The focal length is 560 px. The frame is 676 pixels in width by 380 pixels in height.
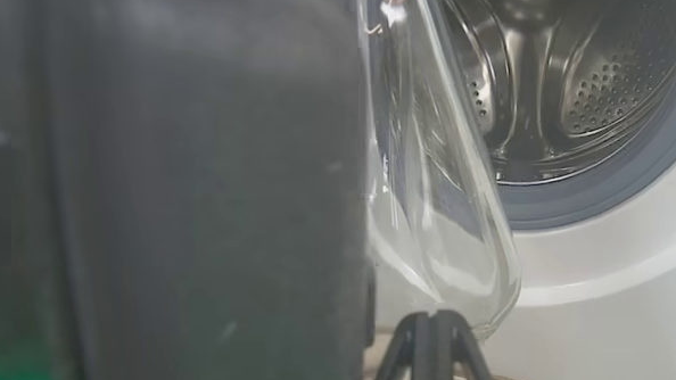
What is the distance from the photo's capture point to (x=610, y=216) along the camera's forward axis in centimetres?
47.8

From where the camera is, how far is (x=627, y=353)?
52.0cm

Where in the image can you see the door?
(176,172)

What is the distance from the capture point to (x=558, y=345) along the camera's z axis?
542mm

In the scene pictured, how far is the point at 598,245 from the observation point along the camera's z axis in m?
0.493

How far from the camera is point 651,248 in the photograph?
0.472 meters

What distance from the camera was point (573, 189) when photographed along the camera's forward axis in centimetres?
47.9
